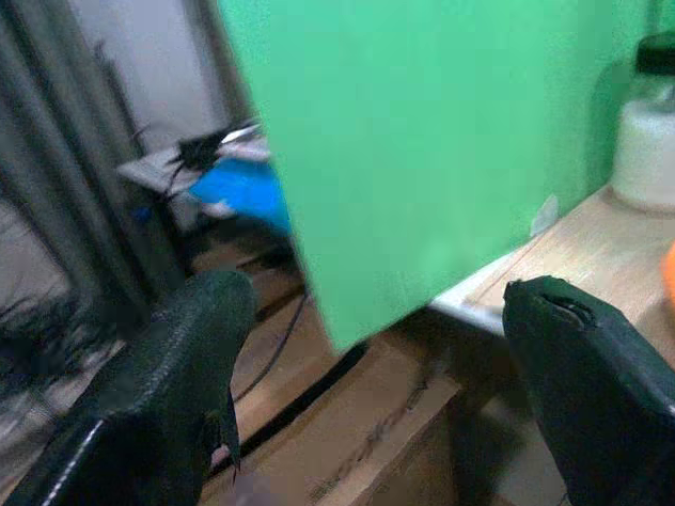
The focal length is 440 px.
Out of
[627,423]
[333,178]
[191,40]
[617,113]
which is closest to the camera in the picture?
[627,423]

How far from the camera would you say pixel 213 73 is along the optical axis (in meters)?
1.069

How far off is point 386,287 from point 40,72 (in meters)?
0.881

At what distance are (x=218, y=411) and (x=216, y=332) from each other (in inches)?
0.56

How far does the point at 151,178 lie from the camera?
875 millimetres

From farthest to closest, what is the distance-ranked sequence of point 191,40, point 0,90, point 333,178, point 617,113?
point 191,40 → point 0,90 → point 617,113 → point 333,178

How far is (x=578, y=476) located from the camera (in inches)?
2.80

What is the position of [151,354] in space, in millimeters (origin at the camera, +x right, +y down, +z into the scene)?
(-28, 15, 66)

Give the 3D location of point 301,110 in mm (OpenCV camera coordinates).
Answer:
(-22, -89, 272)

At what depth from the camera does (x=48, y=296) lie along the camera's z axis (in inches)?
34.13

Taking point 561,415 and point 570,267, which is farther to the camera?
point 570,267

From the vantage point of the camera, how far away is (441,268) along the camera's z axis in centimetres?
37.0

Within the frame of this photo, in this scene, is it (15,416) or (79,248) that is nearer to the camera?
(15,416)

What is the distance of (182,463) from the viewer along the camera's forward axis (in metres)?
0.066

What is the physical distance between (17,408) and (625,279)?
0.825 metres

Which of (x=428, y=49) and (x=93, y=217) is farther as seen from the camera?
(x=93, y=217)

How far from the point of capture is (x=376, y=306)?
345 millimetres

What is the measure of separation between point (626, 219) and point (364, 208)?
11.17 inches

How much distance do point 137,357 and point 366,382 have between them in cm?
48.2

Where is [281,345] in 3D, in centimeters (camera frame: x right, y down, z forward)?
(-7.3, 12.2, 57.2)

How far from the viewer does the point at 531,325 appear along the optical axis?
3.41 inches

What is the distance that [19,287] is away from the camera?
0.859 metres

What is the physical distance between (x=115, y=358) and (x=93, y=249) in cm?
98.6
